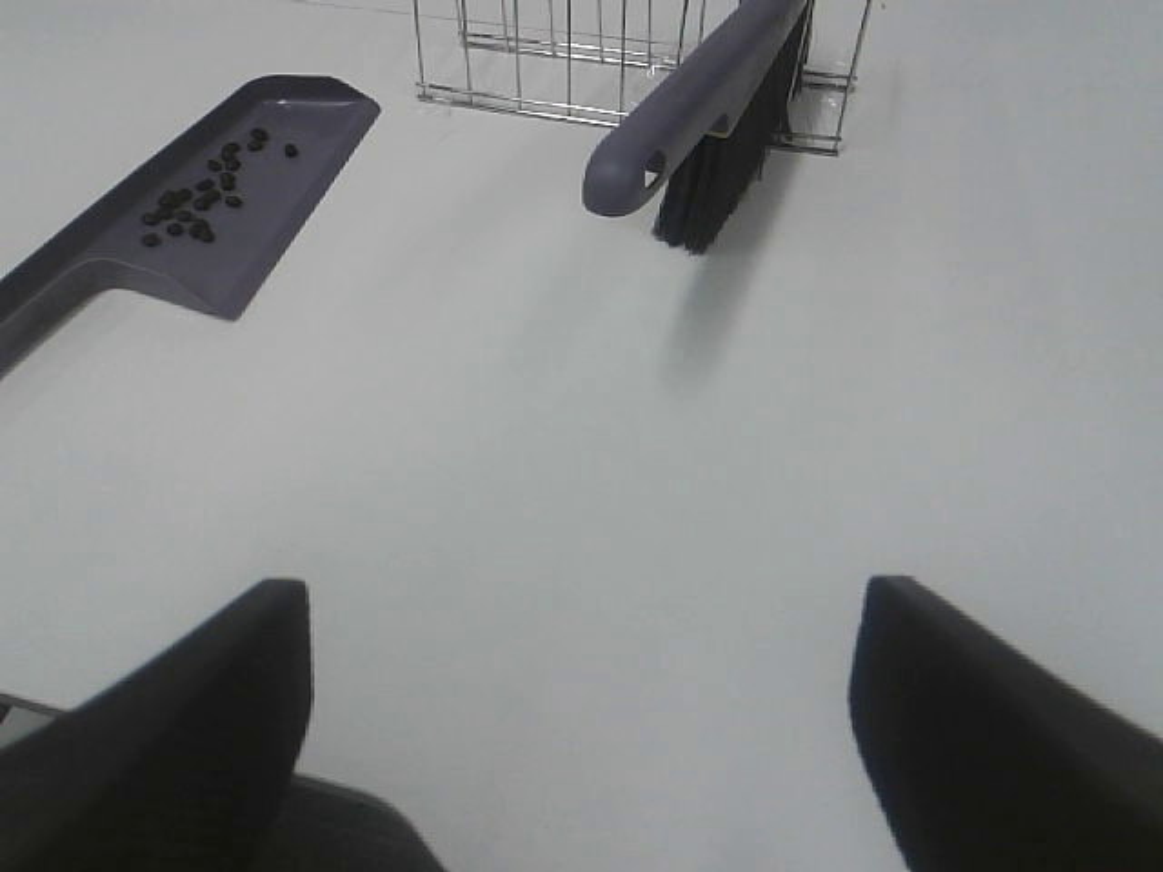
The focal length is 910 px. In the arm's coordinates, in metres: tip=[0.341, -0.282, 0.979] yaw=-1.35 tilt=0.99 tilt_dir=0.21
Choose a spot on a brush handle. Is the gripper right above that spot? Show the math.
Brush handle: pixel (700, 100)
Going straight down, the gripper lands: below the picture
Gap right in the picture ~ 0.067 m
Gap up in the picture ~ 0.320 m
Picture right, in the arm's axes = (cos(yaw), sin(yaw)) = (cos(-1.35), sin(-1.35)) = (0.219, -0.976)
Picture up, in the arm's axes = (-sin(yaw), cos(yaw)) = (0.976, 0.219)
Move = gap right * picture right + gap up * picture up = 0.067 * (0.219, -0.976) + 0.320 * (0.976, 0.219) = (0.327, 0.005) m
New position = tip + move = (0.341, -0.282) + (0.327, 0.005) = (0.668, -0.277) m
Distance to move = sqrt(0.327**2 + 0.005**2) = 0.327 m
Lined up (within 0.02 m)? 0.327 >= 0.02, so no
